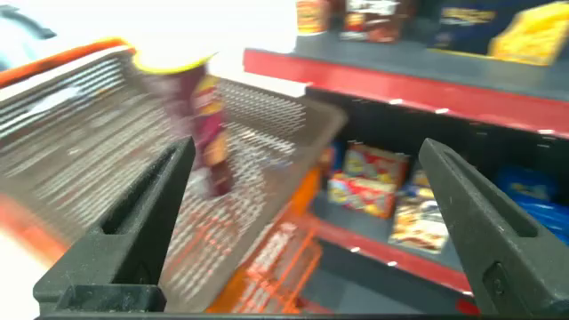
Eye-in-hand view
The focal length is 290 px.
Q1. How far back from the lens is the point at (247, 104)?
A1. 52.7 centimeters.

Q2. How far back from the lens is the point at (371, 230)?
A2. 71.8 centimeters.

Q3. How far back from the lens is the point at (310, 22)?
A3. 53.0 centimeters.

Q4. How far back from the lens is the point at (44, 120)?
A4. 55.0 centimeters.

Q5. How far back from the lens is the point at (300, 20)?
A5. 53.5 centimeters.

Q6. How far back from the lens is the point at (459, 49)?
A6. 46.6 centimeters.

